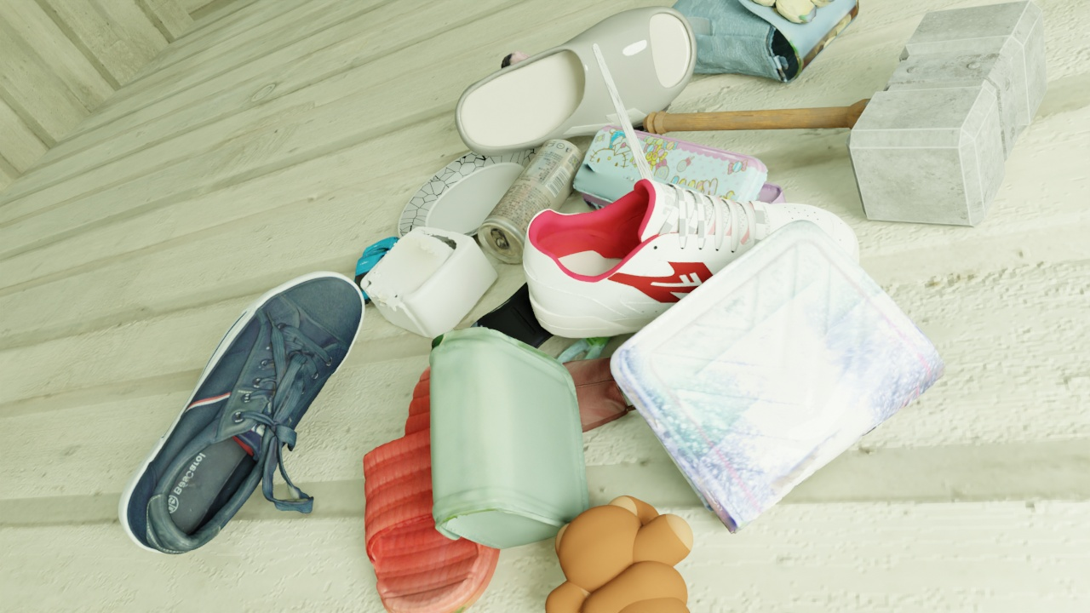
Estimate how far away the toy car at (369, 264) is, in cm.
85.7
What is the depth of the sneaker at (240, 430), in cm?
68.2
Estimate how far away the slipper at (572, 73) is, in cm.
79.4
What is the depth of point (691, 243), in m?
0.500
